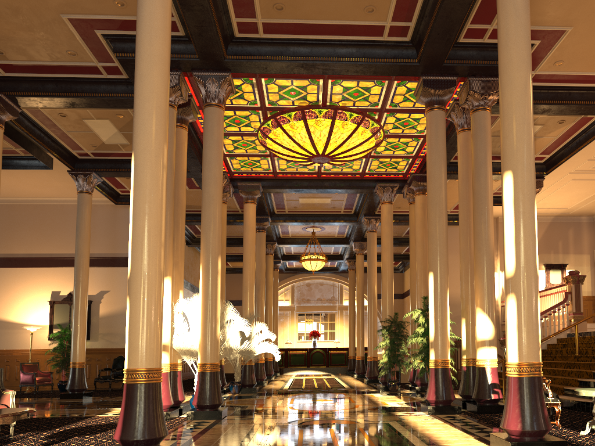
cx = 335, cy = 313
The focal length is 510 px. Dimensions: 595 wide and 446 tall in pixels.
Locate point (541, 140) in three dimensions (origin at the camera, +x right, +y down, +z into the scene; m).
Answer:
(4.95, -4.24, 12.40)

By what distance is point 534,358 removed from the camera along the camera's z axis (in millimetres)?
5202

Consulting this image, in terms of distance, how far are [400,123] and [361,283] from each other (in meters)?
11.0

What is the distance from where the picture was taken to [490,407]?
847 centimetres

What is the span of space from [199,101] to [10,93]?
338 cm

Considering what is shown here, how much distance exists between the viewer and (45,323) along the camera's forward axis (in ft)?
53.8

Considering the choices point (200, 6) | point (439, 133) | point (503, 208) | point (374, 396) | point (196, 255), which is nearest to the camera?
point (503, 208)

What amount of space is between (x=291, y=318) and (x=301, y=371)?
4894 mm

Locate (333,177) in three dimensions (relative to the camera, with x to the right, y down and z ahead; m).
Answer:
(-0.17, -3.93, 14.70)

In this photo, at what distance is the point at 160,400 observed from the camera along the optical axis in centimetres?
508

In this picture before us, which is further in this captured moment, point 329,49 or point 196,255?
point 196,255

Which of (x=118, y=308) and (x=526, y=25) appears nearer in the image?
(x=526, y=25)

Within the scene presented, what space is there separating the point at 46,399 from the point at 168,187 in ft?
24.4

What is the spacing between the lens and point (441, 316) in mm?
8660

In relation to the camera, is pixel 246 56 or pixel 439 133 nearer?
pixel 246 56

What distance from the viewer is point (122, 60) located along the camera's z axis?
8288 millimetres

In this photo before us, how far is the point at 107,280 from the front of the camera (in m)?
16.6

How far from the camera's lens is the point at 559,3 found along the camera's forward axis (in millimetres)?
7520

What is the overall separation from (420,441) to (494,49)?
6.71 m

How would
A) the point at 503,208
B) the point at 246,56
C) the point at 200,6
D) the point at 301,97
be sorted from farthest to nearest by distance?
the point at 301,97 → the point at 246,56 → the point at 200,6 → the point at 503,208

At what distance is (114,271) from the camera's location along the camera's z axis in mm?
16676

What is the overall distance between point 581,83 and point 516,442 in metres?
8.01

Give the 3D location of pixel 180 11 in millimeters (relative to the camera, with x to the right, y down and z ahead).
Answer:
(-2293, -4310, 7215)
